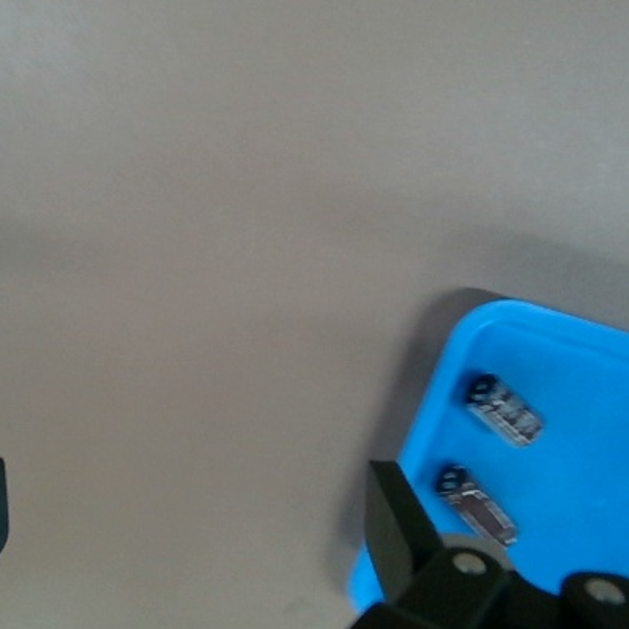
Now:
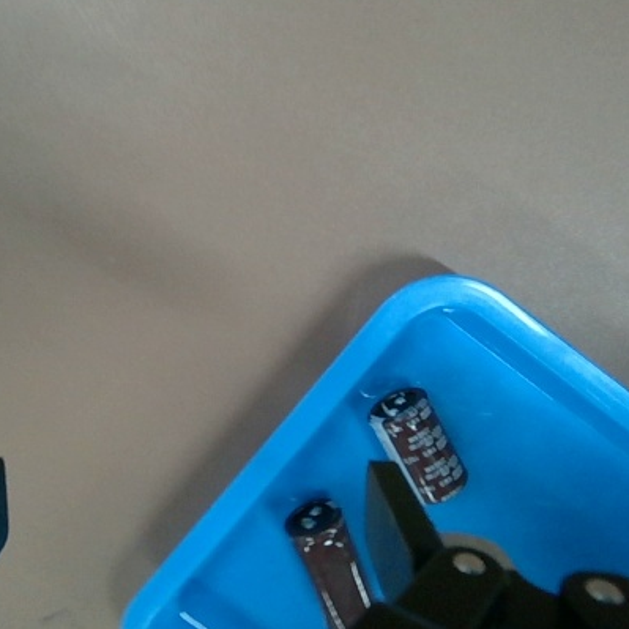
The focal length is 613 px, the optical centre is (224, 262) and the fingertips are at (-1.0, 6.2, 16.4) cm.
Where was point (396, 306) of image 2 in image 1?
[462, 330]
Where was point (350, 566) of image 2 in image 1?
[487, 504]
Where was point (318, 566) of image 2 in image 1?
[467, 509]
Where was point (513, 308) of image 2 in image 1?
[542, 310]
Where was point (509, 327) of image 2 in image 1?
[544, 322]
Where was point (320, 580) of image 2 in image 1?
[473, 518]
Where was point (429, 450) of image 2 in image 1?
[512, 413]
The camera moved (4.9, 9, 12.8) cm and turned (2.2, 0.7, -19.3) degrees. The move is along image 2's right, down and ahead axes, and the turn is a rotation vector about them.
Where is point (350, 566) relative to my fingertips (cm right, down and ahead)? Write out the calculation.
Same point in image 1: (487, 504)
Lens distortion: small
Without the rotation = (487, 504) rotated by (-2.2, -0.7, 19.3) degrees = (383, 604)
Disparity in y = 604 − 566 = 38 px
Pixels from centre = 604 − 262 = 342 px
Depth = (focal length × move down − pixels from centre × move ahead) ÷ disparity = (613 × 9 − 342 × 12.8) ÷ 38 = (5517 − 4377.6) ÷ 38 = 1139.4 ÷ 38 = 30.0 cm
Right of the camera = (x − centre x) × depth ÷ focal length = (350 − 224) × 30.0 ÷ 613 = 6.2 cm
Down from the camera = (y − centre y) × depth ÷ focal length = (566 − 262) × 30.0 ÷ 613 = 14.9 cm
From the fingertips = (right, down, depth) − fingertips = (6.2, 14.9, 30.0) − (-1.0, 6.2, 16.4) = (7.2, 8.7, 13.6) cm
Between the fingers? no
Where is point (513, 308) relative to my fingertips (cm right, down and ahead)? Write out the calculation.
Same point in image 1: (542, 310)
Lens distortion: small
Without the rotation = (542, 310) rotated by (-2.2, -0.7, 19.3) degrees = (497, 434)
Disparity in y = 434 − 308 = 126 px
Pixels from centre = 434 − 262 = 172 px
Depth = (focal length × move down − pixels from centre × move ahead) ÷ disparity = (613 × 9 − 172 × 12.8) ÷ 126 = (5517 − 2201.6) ÷ 126 = 3315.4 ÷ 126 = 26.3 cm
Right of the camera = (x − centre x) × depth ÷ focal length = (513 − 224) × 26.3 ÷ 613 = 12.4 cm
Down from the camera = (y − centre y) × depth ÷ focal length = (308 − 262) × 26.3 ÷ 613 = 2.0 cm
From the fingertips = (right, down, depth) − fingertips = (12.4, 2.0, 26.3) − (-1.0, 6.2, 16.4) = (13.4, -4.2, 9.9) cm
Between the fingers? no
